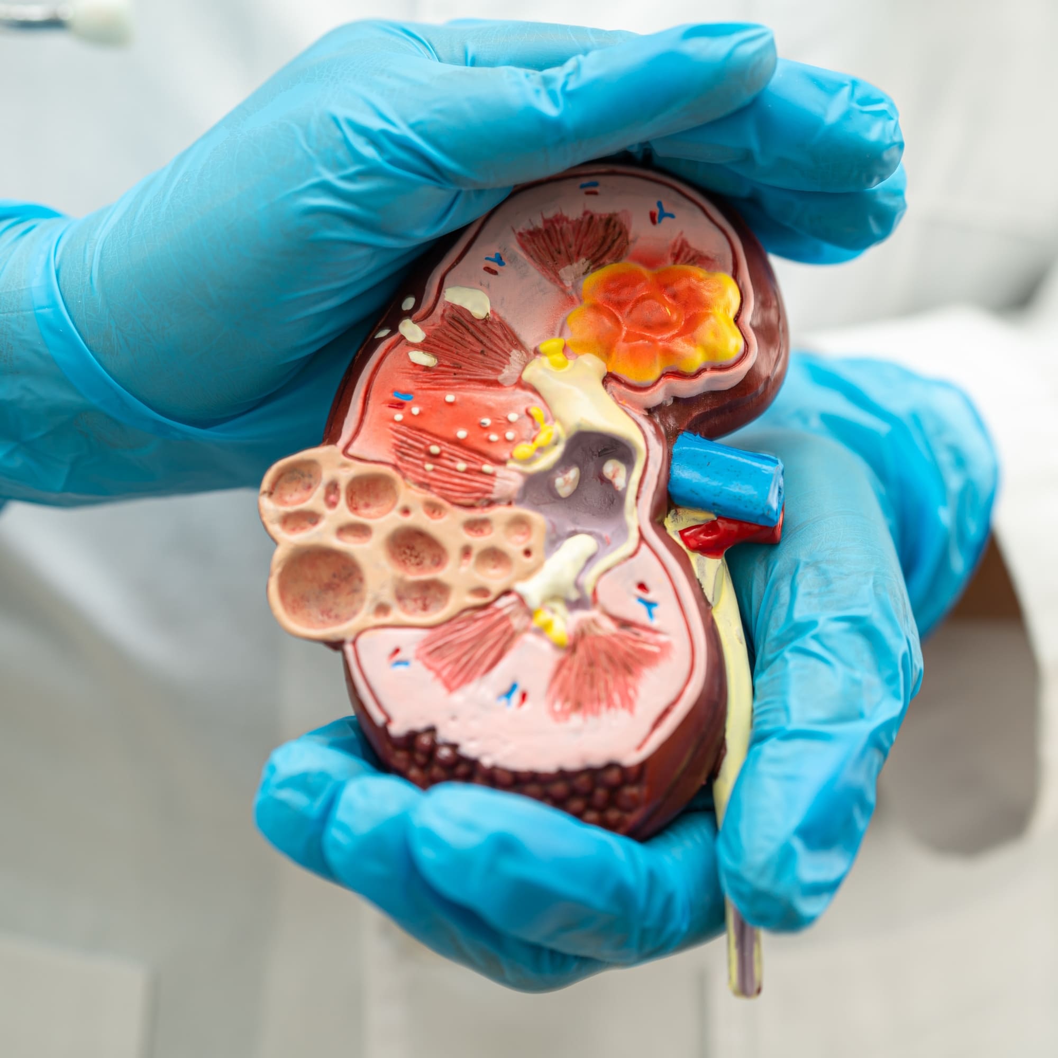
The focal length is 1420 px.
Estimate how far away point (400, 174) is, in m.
0.23
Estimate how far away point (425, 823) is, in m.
0.21
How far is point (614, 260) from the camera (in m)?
0.25
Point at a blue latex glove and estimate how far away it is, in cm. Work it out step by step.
Position in the image: (802, 747)
Opposite edges: (426, 942), (992, 472)
Apparent span = sqrt((992 - 426)^2 + (942 - 472)^2) = 736 px
Real span: about 11.4 cm
Distance = focal length * real span / apparent span = 1420 * 11.4 / 736 = 22.0 cm
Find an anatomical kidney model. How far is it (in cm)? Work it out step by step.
Position in the image: (552, 508)
Opposite edges: (514, 787), (596, 165)
Apparent span = sqrt((596 - 514)^2 + (787 - 165)^2) = 627 px
Real span: about 10.4 cm
Distance = focal length * real span / apparent span = 1420 * 10.4 / 627 = 23.6 cm
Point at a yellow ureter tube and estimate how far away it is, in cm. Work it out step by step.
Position in the image: (733, 735)
Opposite edges: (703, 511), (750, 993)
Apparent span = sqrt((750 - 703)^2 + (993 - 511)^2) = 484 px
Real span: about 7.8 cm
Distance = focal length * real span / apparent span = 1420 * 7.8 / 484 = 22.9 cm
